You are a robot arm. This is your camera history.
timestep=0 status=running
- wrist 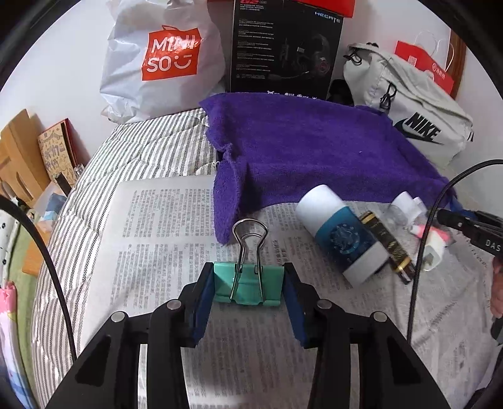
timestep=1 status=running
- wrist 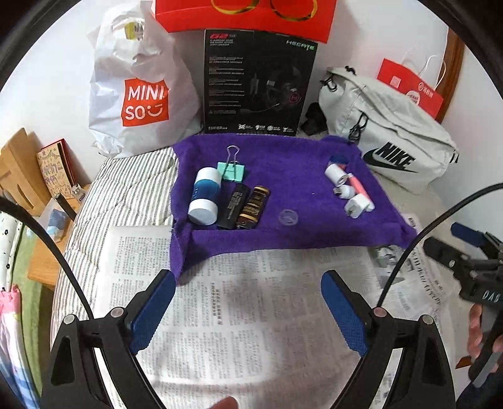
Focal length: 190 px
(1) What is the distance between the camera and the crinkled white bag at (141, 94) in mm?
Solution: Roughly 227 millimetres.
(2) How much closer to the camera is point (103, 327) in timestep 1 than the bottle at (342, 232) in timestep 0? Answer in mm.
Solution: 68 millimetres.
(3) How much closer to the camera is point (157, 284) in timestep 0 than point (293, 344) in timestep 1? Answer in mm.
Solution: 48 millimetres.
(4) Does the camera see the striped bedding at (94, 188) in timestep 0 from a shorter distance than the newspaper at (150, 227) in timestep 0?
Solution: No.
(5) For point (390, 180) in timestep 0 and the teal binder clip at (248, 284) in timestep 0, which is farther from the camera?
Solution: Point (390, 180) in timestep 0.
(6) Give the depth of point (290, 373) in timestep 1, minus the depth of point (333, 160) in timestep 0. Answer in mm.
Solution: -71 millimetres.
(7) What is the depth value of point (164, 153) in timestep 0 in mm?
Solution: Roughly 216 millimetres.
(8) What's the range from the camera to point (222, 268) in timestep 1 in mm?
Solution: Roughly 216 millimetres.
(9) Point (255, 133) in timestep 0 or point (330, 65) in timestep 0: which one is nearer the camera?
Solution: Point (255, 133) in timestep 0.
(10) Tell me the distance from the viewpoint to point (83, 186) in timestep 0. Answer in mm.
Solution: Roughly 178 millimetres.
